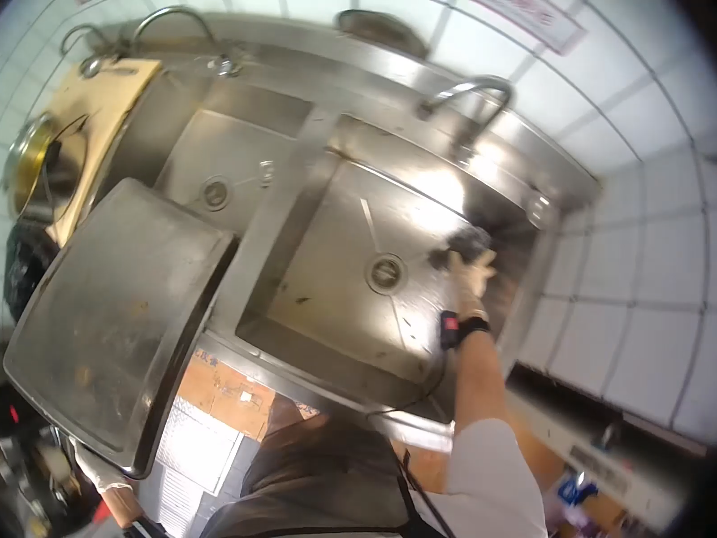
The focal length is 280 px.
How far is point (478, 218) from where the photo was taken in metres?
0.728

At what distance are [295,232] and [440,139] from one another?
16.78 inches

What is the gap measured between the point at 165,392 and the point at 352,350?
0.499 meters

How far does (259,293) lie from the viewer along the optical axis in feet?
2.319

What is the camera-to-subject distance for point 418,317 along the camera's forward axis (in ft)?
2.462

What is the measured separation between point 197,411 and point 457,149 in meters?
1.611

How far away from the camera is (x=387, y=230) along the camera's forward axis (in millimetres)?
745

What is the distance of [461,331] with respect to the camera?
1.444 feet

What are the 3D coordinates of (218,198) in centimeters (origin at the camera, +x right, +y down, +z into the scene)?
(-41.6, -21.0, 72.8)

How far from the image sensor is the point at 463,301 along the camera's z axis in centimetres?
50.7

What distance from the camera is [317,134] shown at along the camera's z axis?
0.531 meters

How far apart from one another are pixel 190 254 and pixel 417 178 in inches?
23.35

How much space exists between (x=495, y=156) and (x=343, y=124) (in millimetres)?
322

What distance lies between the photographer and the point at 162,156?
0.690m

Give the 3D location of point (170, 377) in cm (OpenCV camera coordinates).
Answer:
(-31.8, 18.9, 36.6)

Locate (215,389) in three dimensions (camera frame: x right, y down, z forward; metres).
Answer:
(-0.726, 0.631, 1.184)

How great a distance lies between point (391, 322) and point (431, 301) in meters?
0.128

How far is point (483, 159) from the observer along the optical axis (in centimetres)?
49.3
